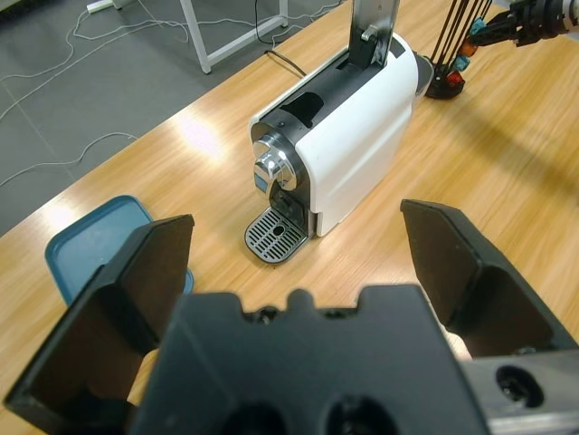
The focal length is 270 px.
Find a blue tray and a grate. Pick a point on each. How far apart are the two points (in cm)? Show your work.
Blue tray: pixel (85, 245), depth ≈ 44.8 cm
Grate: pixel (272, 236), depth ≈ 41.9 cm
Offset in the image plane ≈ 31.7 cm
Depth offset = 44.8 − 41.9 = 2.9 cm
Total distance = √(offset in the image plane² + depth offset²) = √(31.7² + 2.9²) = 31.8 cm
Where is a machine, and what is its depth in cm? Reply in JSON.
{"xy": [327, 140], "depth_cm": 26.0}
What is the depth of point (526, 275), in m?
0.402
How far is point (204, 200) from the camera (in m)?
0.478
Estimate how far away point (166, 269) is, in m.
0.097
